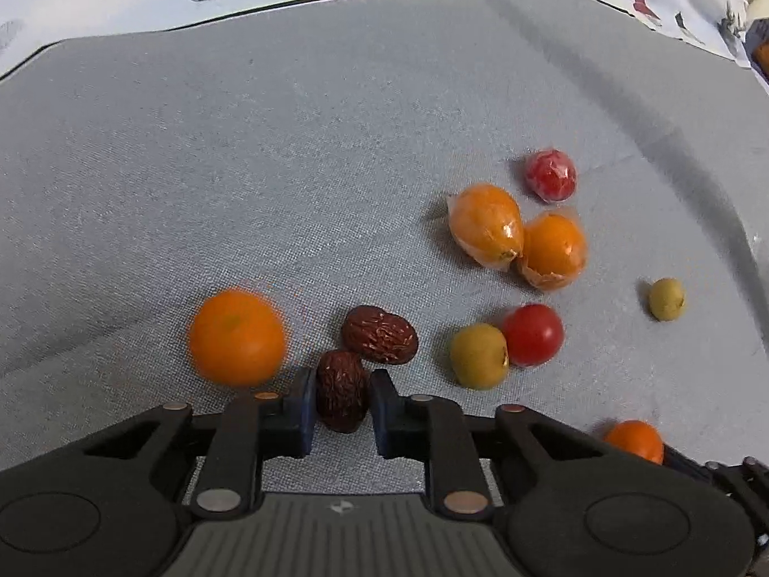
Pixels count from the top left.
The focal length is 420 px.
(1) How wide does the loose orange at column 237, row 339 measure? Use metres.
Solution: 0.036 m
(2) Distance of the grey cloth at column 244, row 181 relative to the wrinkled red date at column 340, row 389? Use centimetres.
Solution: Looks like 11.0 cm.
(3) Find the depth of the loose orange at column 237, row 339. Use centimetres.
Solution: About 14.2 cm from the camera.
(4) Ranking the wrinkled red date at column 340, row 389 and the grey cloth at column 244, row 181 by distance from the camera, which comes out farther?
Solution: It's the grey cloth.
